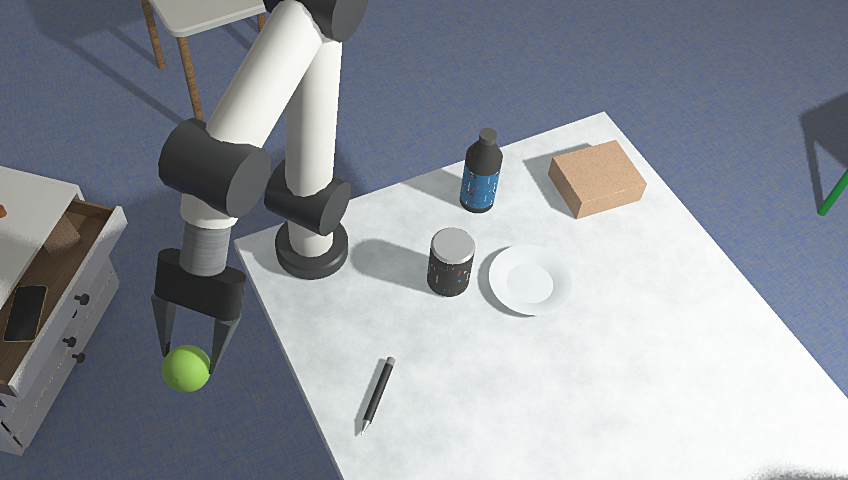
(1) Estimate depth: the bottle located at <481, 173>.
Solution: 147 cm
(2) Can you tell how far the marker located at <378, 393> is from the camera?
Solution: 132 cm
(3) Who's farther from the camera here, the point at <441, 284> or the point at <11, 237>?
Solution: the point at <11, 237>
(4) How far away does the box located at <596, 179> sit from the point where this was shot?
Solution: 156 cm
(5) What's the distance from my viewpoint to the can located at <450, 262>?
Solution: 136 cm
(6) Which is closer to the camera if you compare the point at <667, 174> and the point at <187, 296>?
Solution: the point at <187, 296>
(7) How far is the bottle located at <481, 173> located from the box located at <596, 179>?
Solution: 24 cm
